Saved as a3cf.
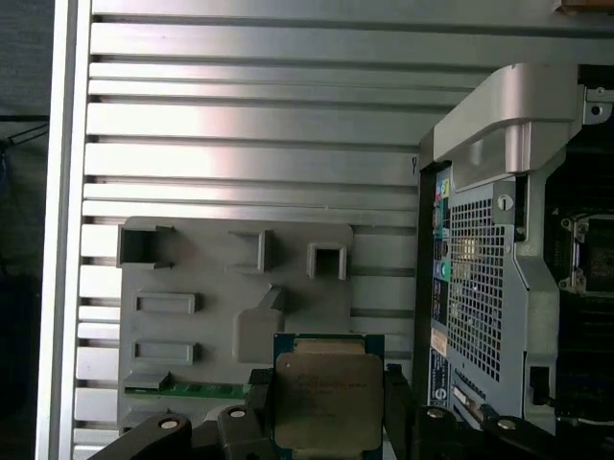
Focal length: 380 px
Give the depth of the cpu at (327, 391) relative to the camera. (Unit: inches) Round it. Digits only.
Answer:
6
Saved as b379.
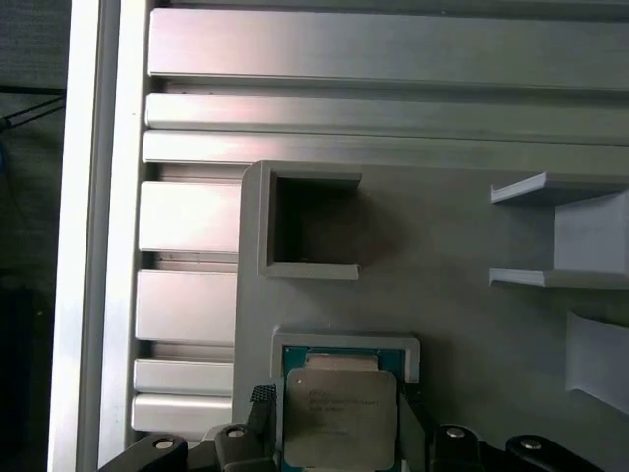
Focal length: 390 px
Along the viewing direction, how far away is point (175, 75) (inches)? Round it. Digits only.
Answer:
7
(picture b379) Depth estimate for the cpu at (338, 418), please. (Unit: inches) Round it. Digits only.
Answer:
6
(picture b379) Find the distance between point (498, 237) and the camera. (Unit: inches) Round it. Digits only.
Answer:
7
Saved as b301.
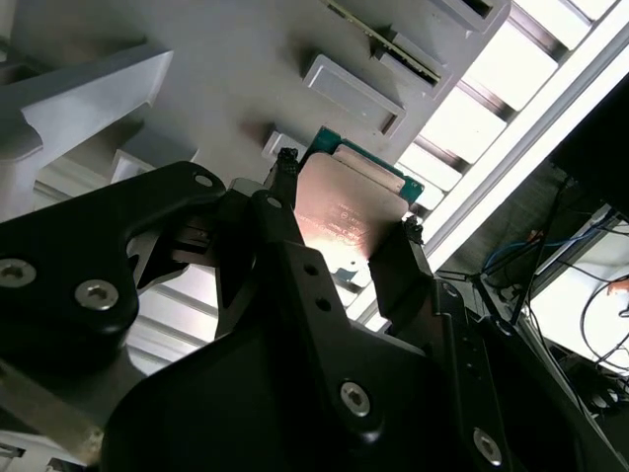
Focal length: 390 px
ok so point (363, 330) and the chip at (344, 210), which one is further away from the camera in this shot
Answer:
chip at (344, 210)
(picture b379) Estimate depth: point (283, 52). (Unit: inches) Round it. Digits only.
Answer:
7
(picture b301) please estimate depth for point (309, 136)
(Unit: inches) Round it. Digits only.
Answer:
9
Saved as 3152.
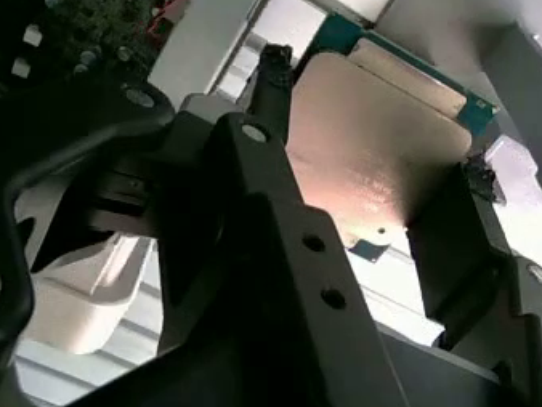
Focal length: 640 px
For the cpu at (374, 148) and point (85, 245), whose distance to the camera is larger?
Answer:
cpu at (374, 148)
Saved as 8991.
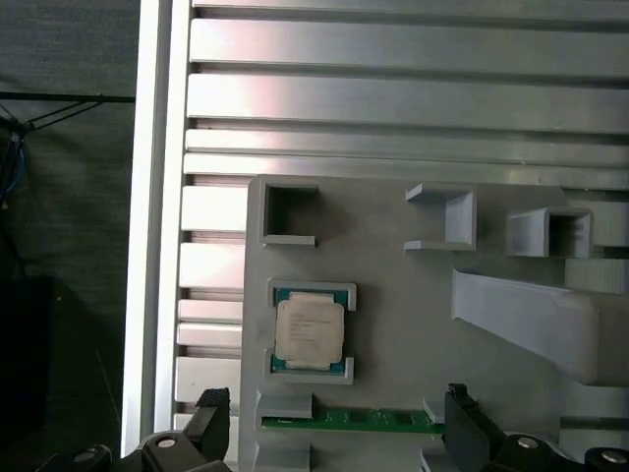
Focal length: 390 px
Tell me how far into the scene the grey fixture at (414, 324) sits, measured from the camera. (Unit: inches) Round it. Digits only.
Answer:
10
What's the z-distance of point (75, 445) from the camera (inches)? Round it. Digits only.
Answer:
44
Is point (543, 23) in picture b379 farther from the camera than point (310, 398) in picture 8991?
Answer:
No.
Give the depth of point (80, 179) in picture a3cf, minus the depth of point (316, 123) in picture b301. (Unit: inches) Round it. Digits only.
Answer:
6
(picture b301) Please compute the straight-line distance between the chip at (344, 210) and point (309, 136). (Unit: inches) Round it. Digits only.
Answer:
4
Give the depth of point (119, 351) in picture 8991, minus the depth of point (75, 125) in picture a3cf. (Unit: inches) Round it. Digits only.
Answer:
29
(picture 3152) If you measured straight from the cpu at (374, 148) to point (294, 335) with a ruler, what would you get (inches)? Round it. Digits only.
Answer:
3
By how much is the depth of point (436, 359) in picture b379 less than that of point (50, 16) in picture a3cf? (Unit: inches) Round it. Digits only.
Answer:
44
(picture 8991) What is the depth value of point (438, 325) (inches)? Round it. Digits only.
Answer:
10
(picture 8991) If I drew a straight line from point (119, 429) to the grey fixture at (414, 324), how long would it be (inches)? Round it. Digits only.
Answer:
46
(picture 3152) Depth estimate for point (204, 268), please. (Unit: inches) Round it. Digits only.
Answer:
4
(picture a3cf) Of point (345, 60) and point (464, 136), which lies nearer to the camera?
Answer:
point (464, 136)
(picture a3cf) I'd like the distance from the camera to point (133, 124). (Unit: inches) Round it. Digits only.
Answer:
15
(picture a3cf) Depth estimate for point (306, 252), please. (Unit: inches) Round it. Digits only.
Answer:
14
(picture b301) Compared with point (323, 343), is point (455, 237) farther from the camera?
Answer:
Yes.
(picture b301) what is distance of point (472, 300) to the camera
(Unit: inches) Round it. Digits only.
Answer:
50
